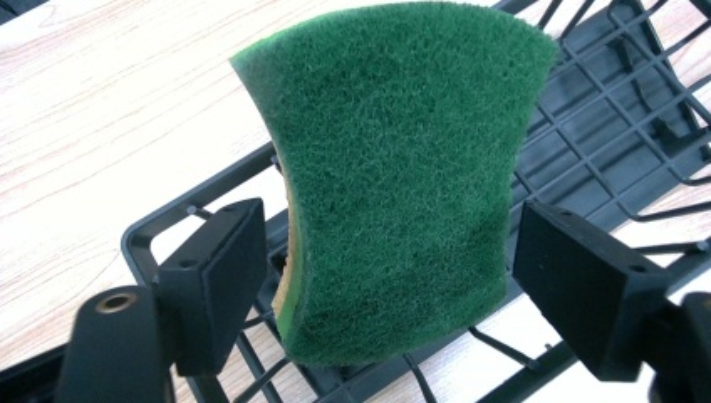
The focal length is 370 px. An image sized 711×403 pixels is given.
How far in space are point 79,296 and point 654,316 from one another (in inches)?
9.66

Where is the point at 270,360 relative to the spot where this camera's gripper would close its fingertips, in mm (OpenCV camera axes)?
(-53, 74, 73)

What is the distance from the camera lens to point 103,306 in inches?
2.45

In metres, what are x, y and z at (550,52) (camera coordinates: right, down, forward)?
(0.047, -0.036, 0.088)

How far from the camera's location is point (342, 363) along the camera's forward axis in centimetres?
10.9

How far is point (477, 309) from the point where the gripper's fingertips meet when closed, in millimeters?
41

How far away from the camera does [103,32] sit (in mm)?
230

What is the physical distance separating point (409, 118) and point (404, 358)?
13.4cm

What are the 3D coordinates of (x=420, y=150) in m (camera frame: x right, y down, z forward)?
(0.015, -0.012, 0.085)

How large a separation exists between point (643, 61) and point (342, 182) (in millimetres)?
175

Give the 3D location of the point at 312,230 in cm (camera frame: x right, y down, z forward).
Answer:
(-1.0, 0.7, 8.8)

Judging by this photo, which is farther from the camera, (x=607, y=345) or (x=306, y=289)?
(x=306, y=289)

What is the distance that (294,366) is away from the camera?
186 millimetres

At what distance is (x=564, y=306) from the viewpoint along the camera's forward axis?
8.2cm

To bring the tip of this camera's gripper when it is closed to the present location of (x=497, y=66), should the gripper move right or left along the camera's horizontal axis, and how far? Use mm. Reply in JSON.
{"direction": "right", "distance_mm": 23}

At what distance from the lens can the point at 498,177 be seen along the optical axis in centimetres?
9.7

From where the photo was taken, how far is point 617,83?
0.522ft

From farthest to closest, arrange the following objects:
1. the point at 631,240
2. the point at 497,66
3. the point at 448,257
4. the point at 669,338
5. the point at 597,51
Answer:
the point at 631,240 > the point at 597,51 > the point at 448,257 > the point at 497,66 > the point at 669,338

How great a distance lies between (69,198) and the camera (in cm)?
20.8

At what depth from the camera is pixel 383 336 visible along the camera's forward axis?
0.360 feet

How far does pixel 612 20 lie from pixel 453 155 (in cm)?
14.7

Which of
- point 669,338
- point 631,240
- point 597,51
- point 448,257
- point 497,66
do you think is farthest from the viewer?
point 631,240

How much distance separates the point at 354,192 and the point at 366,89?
0.077ft

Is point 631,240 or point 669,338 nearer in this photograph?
point 669,338

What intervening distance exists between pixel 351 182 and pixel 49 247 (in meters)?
0.211

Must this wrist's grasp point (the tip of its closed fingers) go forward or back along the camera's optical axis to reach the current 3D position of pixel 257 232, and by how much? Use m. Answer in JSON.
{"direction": "back", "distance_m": 0.020}
